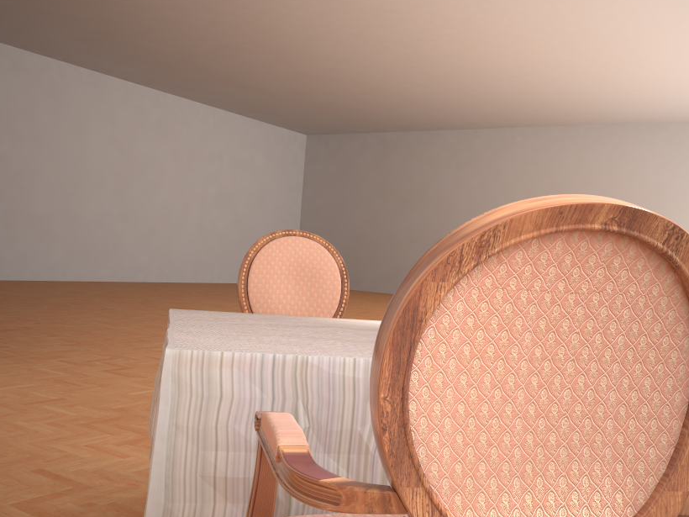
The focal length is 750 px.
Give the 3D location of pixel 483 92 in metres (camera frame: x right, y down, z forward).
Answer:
(2.53, -3.02, 13.68)

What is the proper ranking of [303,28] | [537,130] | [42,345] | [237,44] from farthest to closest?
1. [537,130]
2. [237,44]
3. [303,28]
4. [42,345]

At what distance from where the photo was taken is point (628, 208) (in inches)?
28.3

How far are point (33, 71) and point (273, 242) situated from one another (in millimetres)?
11999

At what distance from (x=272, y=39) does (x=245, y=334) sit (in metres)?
10.2

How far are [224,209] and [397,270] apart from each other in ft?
14.6

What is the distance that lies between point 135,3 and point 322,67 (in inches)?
145

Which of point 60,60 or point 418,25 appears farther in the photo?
point 60,60

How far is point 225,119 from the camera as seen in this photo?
17.2 metres

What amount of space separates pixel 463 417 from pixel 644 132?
52.7 ft

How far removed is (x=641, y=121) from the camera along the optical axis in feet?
50.2

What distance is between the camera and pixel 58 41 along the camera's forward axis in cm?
1198

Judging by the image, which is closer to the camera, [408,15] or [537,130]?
[408,15]

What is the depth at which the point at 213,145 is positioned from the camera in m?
16.9

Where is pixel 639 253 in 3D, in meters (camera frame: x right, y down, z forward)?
(0.30, -0.01, 0.76)

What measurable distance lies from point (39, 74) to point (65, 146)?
1.35 metres

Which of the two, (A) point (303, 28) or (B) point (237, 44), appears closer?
(A) point (303, 28)

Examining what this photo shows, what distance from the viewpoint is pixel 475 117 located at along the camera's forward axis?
52.4ft

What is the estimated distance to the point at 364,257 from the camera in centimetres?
1884

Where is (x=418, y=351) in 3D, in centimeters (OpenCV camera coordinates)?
(7, 9, 75)

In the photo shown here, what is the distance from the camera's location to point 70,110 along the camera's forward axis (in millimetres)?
13548

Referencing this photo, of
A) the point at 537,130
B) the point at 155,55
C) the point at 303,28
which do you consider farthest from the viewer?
the point at 537,130

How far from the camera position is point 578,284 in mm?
764
